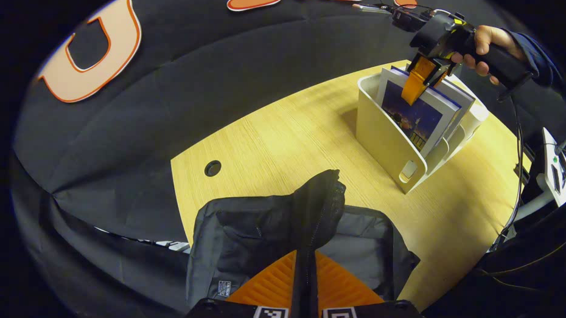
Pixel x=170, y=125 is it farther from camera than pixel x=202, y=289?
yes
Is it pixel x=286, y=295 or pixel x=460, y=165 that's closer to the camera?
Pixel x=286, y=295 is in front.
Where along the depth axis is pixel x=355, y=289, counting from the camera? Answer in centimeters.
Approximately 7.6 centimeters.
